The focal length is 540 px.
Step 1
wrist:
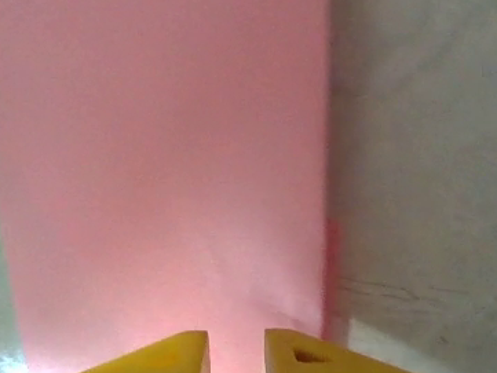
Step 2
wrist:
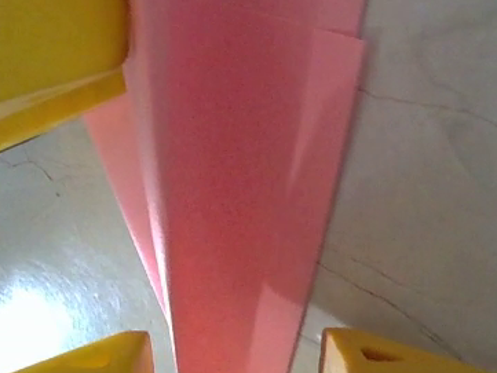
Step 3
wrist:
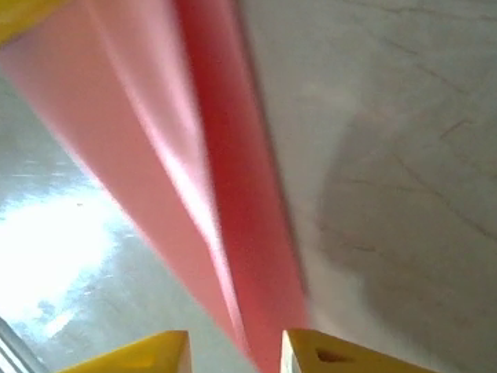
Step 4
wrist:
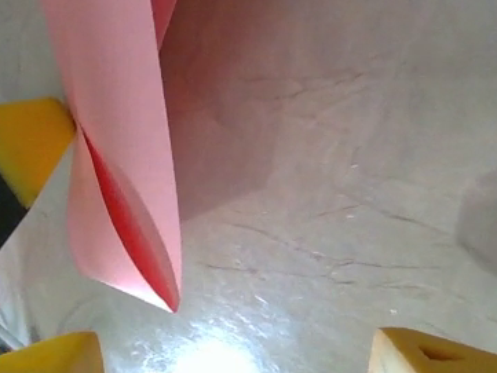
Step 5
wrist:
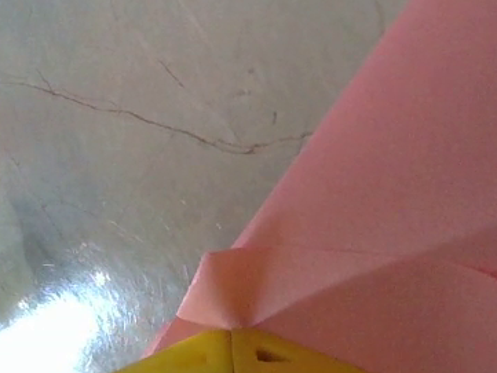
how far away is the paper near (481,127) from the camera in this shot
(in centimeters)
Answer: ~5.0 centimeters
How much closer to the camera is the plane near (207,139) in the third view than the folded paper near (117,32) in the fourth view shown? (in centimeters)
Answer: 3.5 centimeters
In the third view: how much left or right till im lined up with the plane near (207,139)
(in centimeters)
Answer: 0.6 centimeters left
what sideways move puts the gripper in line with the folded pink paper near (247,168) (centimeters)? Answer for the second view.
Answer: 0.2 centimeters right
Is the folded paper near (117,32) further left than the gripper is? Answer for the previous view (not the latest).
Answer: yes
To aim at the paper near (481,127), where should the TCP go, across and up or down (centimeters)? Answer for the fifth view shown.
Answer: 2.2 centimeters right / 5.3 centimeters up
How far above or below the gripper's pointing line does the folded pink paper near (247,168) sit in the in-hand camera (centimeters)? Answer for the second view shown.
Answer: 2.5 centimeters up
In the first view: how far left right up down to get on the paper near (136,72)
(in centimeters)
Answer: 1.9 centimeters left / 4.0 centimeters up
